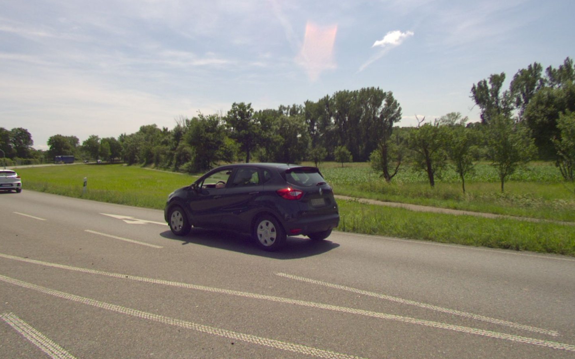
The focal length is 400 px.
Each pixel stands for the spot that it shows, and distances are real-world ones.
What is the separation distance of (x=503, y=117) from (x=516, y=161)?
2.46 metres

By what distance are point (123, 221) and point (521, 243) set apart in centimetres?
927

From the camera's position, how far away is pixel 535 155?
70.4 ft

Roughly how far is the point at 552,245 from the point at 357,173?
65.5 metres

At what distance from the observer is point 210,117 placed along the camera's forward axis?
61.1 metres

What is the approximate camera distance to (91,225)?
10095 millimetres

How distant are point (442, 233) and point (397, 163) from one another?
2035 cm

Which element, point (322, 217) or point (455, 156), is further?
point (455, 156)

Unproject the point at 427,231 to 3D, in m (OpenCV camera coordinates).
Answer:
(2.89, 1.04, 8.62)

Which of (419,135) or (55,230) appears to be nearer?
(55,230)

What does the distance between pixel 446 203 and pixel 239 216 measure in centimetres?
1234

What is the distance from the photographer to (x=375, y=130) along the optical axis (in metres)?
27.5

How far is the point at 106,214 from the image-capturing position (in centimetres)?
1287

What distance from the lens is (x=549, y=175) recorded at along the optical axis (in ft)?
129

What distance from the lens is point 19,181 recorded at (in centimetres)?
2245

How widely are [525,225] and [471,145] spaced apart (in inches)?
642

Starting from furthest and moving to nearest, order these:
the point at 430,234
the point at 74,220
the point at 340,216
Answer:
the point at 74,220, the point at 430,234, the point at 340,216

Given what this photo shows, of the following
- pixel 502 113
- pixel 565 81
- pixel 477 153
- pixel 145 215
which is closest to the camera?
pixel 145 215

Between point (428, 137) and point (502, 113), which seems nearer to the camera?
point (502, 113)

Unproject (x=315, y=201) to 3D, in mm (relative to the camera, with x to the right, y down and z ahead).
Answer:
(435, 327, 6424)

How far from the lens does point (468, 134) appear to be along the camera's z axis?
78.4 ft

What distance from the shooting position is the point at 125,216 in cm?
1223

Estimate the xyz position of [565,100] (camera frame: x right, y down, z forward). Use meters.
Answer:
(20.93, -5.87, 31.87)
